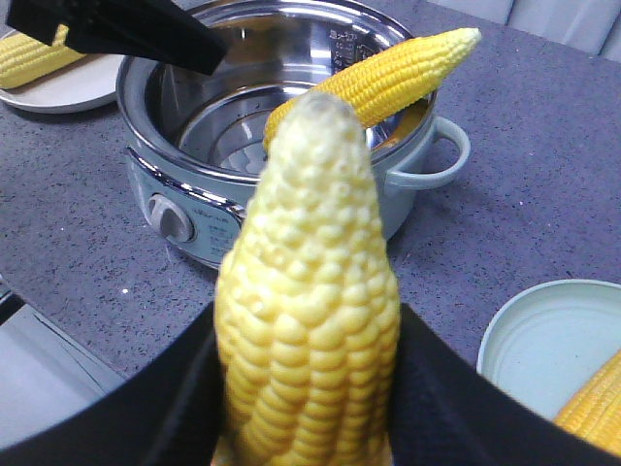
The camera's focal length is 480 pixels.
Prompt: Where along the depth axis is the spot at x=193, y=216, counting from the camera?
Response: About 316 millimetres.

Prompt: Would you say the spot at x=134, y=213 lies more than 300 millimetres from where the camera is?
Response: Yes.

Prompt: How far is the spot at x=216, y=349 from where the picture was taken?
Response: Roughly 95 millimetres.

